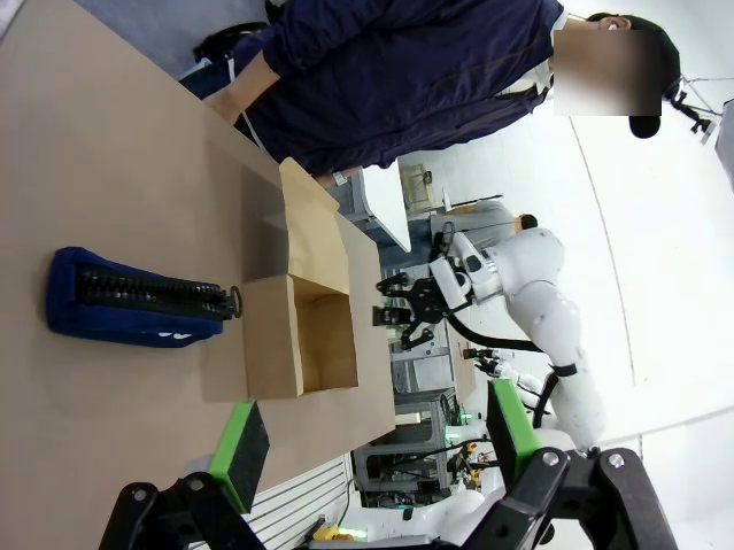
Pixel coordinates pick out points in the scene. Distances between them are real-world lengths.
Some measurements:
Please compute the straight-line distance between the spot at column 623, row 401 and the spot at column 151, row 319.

4.4 m.

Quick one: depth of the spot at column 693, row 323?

3.3 m.

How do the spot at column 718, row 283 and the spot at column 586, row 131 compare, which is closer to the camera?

The spot at column 718, row 283.

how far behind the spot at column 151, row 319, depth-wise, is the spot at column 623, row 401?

3.2 m.

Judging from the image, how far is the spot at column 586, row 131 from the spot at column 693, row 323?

2.4 m.

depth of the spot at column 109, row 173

0.4 m.

